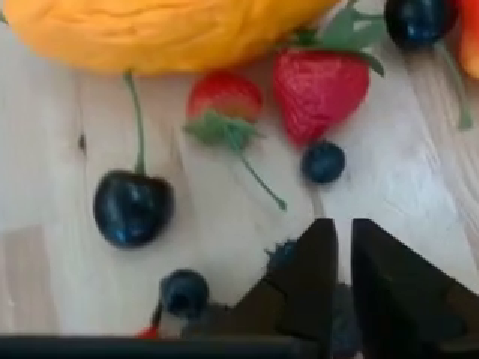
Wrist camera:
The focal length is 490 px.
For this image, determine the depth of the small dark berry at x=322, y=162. around 16 cm
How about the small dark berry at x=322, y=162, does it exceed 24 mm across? nope
